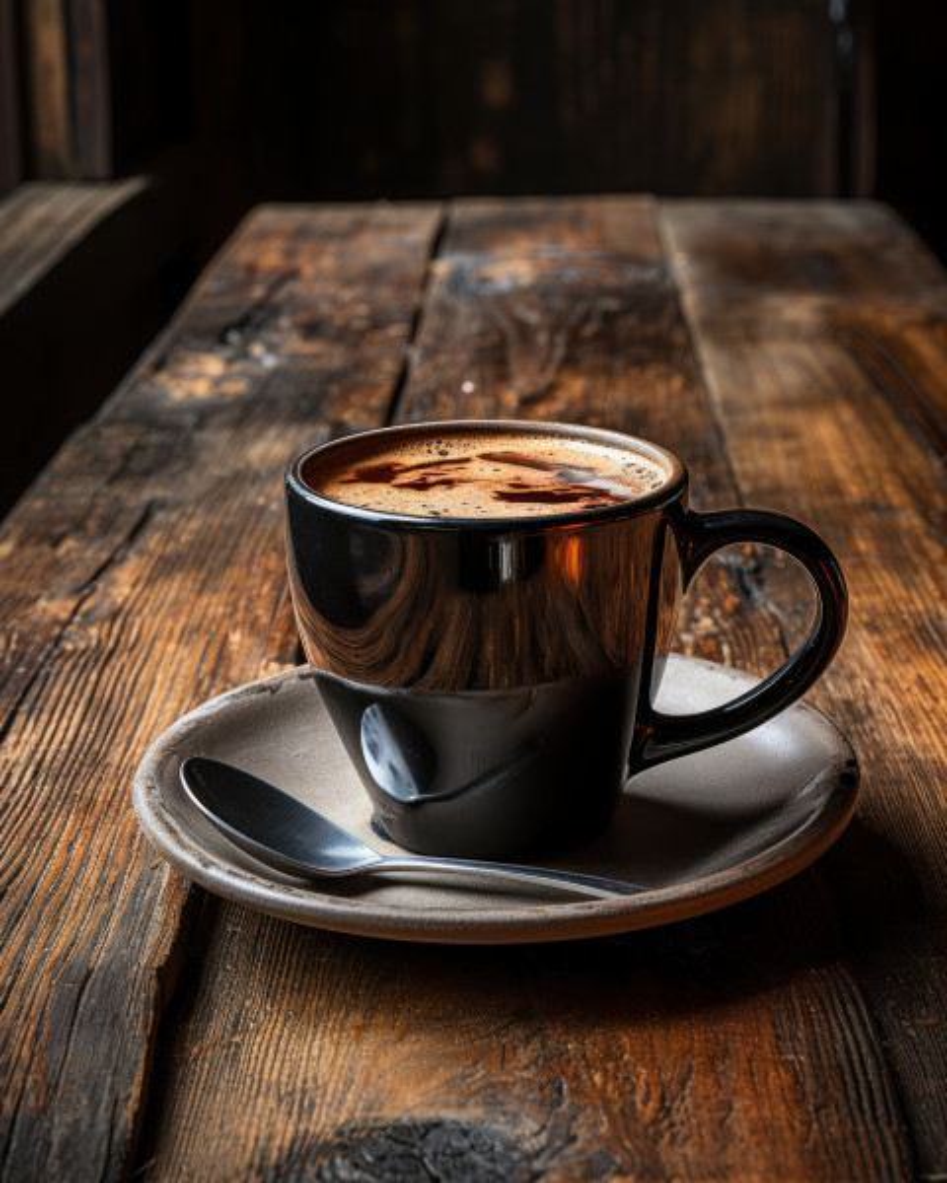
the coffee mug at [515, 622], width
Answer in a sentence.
That'd be about 0.111 m.
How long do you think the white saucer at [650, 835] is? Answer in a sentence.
It measures roughly 0.146 m.
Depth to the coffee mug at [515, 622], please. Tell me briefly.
Estimated at 0.462 m.
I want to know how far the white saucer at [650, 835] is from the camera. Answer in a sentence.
That's 0.484 m.
